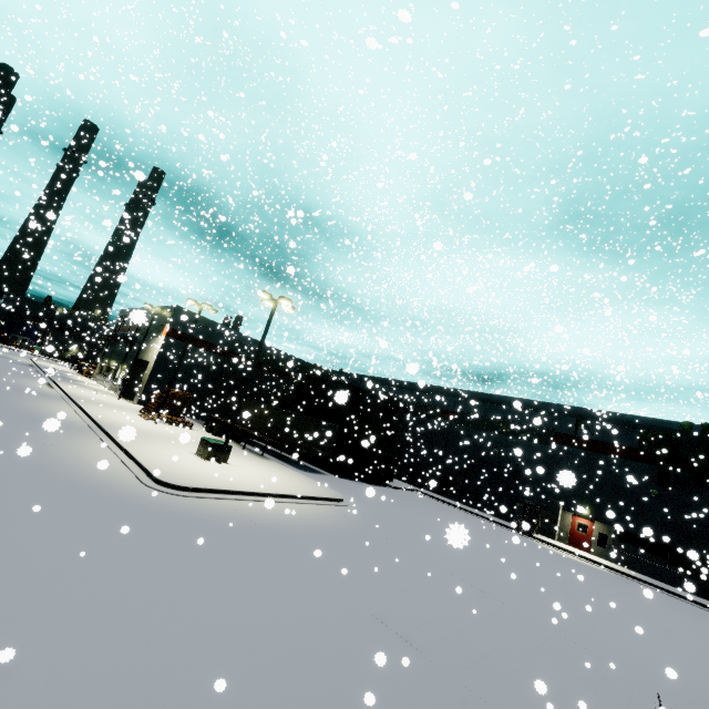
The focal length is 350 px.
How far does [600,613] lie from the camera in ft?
46.5

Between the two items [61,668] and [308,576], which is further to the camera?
[308,576]

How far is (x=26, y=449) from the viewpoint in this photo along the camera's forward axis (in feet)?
15.3

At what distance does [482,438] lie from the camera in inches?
1357

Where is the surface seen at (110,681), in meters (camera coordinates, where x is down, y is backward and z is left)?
(4.47, -4.84, 3.33)

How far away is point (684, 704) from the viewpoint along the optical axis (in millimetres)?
8906

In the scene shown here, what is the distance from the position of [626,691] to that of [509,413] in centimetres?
2635

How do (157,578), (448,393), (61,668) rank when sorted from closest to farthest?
(61,668), (157,578), (448,393)

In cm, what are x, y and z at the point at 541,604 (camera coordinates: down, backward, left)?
(923, -1310, -690)

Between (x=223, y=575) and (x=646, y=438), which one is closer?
(x=223, y=575)

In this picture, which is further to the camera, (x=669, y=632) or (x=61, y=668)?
(x=669, y=632)

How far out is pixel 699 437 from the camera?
24.6 meters

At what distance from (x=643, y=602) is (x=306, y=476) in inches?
751

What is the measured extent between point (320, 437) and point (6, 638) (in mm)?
23285

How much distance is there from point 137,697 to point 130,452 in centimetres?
1354

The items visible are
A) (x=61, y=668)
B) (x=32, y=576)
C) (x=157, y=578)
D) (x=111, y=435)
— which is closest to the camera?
(x=61, y=668)

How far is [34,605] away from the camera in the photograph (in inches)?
229

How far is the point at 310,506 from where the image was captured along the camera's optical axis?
17219 mm

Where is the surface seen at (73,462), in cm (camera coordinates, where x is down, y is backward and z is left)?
(408, -1338, 1060)

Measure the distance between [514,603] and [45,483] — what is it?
15.8 metres

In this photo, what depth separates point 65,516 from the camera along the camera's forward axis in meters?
9.05

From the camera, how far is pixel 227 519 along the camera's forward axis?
12.3 meters

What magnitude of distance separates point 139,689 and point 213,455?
15487 millimetres
